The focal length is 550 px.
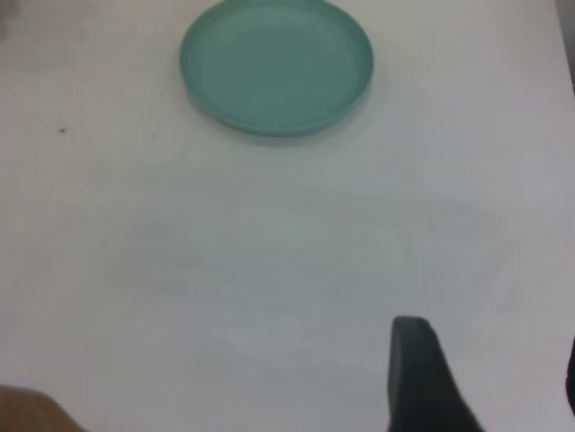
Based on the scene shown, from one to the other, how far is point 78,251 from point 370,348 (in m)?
0.26

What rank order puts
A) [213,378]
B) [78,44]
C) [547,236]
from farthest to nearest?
[78,44]
[547,236]
[213,378]

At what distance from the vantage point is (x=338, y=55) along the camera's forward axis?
59.3cm

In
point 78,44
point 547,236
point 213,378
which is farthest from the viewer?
point 78,44

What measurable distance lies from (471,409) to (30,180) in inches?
16.72

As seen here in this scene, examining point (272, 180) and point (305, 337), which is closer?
point (305, 337)

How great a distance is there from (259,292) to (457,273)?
0.17 meters

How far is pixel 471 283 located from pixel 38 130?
42.8cm

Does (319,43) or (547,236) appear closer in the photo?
(547,236)

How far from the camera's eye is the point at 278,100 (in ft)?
1.83

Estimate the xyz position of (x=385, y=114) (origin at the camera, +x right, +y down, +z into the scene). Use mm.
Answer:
(105, -108, 558)

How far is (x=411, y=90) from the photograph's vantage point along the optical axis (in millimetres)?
575

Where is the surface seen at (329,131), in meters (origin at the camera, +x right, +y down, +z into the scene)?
(0.047, -0.089, 0.545)

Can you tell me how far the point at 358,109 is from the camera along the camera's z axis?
1.840 ft

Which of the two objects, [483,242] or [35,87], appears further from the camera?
[35,87]

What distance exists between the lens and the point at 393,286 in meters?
0.46

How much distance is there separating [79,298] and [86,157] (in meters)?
0.14

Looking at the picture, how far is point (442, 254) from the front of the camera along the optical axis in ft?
1.57

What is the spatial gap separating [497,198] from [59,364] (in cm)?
40.2

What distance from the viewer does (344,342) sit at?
437mm

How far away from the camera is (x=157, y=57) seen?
59.1 centimetres

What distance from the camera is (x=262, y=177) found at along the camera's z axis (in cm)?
51.6

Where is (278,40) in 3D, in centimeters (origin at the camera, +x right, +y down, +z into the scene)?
(-0.5, -19.7, 60.2)
